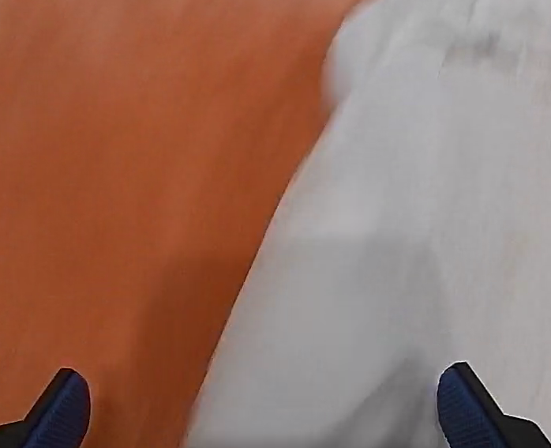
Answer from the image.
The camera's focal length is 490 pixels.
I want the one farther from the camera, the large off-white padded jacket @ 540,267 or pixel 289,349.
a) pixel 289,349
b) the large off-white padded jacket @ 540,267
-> b)
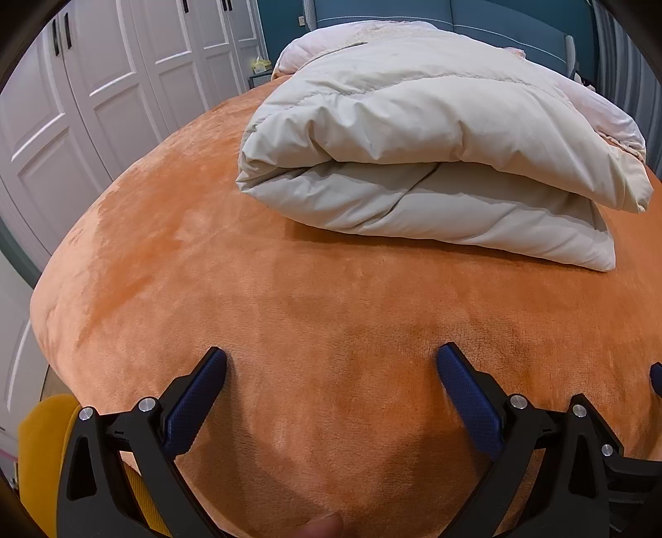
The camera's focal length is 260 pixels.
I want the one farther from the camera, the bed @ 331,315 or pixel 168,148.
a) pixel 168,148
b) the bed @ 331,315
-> a)
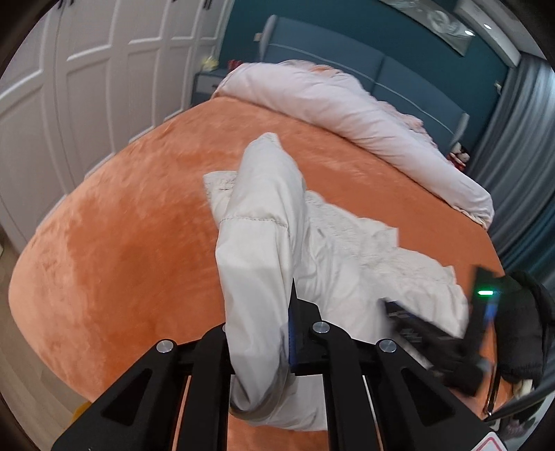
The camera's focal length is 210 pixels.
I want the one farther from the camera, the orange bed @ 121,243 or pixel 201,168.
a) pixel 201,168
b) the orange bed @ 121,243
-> a)
